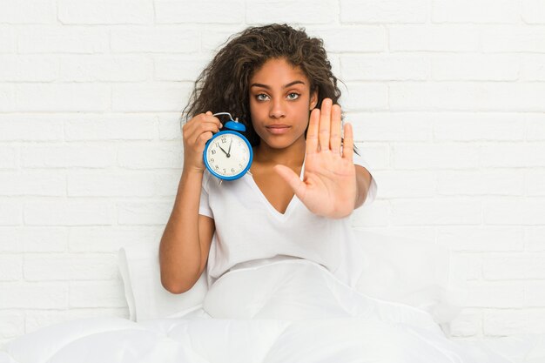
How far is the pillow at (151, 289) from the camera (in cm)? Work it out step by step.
Opposite edges: (122, 282), (206, 282)
True size: about 24.4 cm
Size in the image = 206 - 122 = 84 px
Focal length: about 660 px
Distance = focal length * true size / size in the image = 660 * 24.4 / 84 = 191.7 cm
